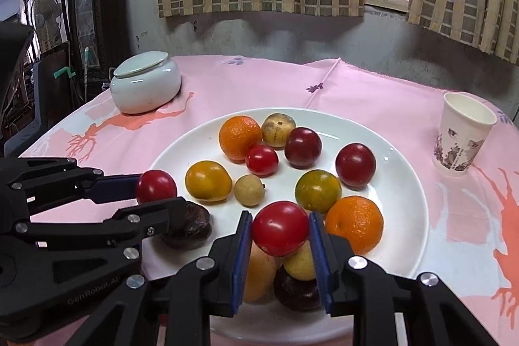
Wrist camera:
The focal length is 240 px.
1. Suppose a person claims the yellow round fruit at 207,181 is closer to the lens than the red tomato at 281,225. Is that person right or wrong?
wrong
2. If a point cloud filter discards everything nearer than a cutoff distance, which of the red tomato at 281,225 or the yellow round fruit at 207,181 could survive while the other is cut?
the yellow round fruit
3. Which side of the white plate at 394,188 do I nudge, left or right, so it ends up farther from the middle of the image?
left
